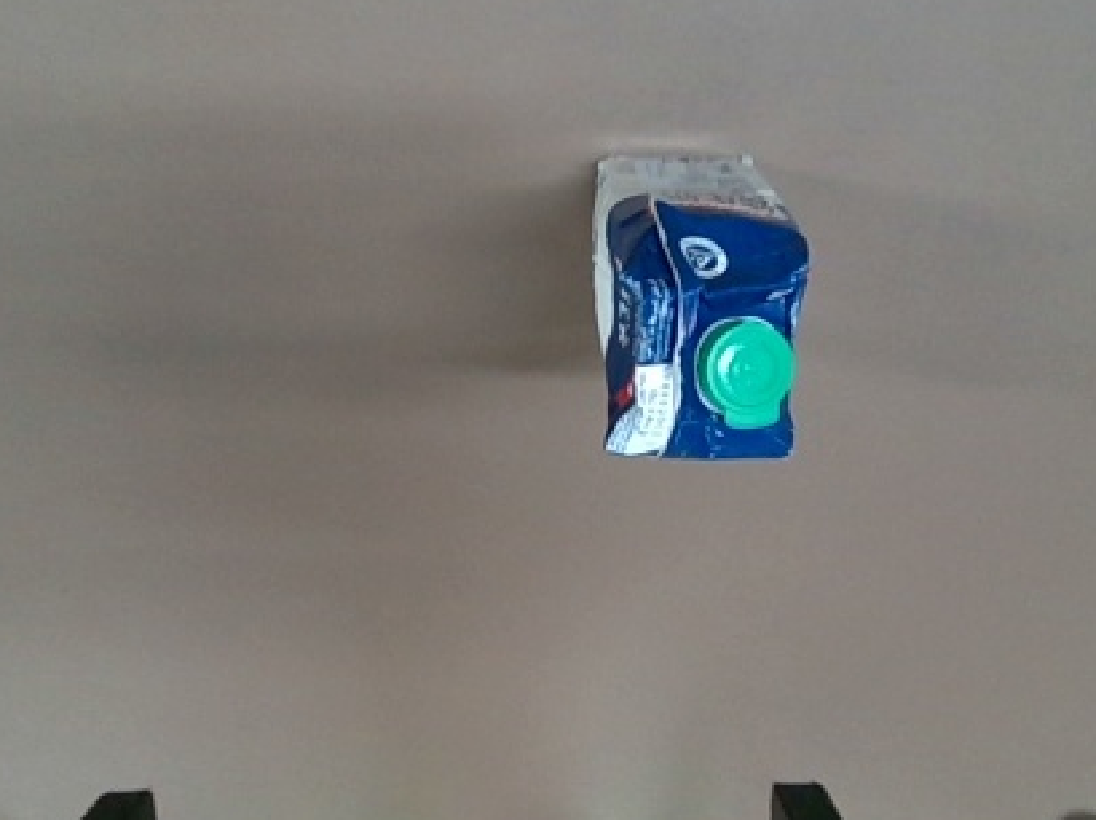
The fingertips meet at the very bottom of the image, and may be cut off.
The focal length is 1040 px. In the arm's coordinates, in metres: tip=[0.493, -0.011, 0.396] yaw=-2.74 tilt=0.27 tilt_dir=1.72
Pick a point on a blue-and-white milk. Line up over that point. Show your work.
Blue-and-white milk: at (703, 314)
Where the gripper would land: (556, 258)
Gap right in the image ≈ 0.055 m
Gap up in the image ≈ 0.023 m, after correcting for the viewing angle (in raw pixels, the point is below the landing spot)
Image right, in the arm's axes = (cos(yaw), sin(yaw)) = (cos(-2.74), sin(-2.74)) = (-0.920, -0.391)
Image up, in the arm's axes = (-sin(yaw), cos(yaw)) = (0.391, -0.920)
Move = gap right × image right + gap up × image up = 0.055 × (-0.920, -0.391) + 0.023 × (0.391, -0.920) = (-0.042, -0.043) m
Target = tip + move = (0.493, -0.011) + (-0.042, -0.043) = (0.451, -0.054) m
Length of the move = √((-0.042)² + (-0.043)²) = 0.060 m
Lined up already (within 0.02 m)? 0.060 ≥ 0.02, so no
